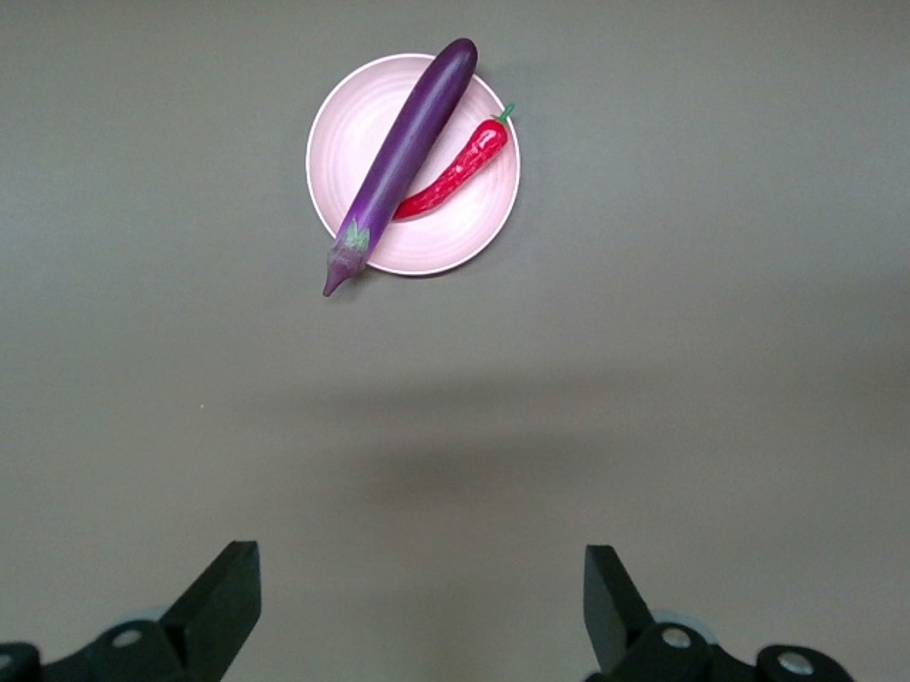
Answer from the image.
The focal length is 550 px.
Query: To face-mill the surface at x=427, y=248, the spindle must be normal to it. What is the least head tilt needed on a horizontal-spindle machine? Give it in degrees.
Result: 70
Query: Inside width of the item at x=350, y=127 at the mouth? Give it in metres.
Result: 0.187
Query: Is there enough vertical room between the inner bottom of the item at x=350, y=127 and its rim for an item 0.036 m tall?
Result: no
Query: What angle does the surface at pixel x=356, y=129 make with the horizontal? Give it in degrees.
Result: 13
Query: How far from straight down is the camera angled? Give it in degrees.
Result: 8
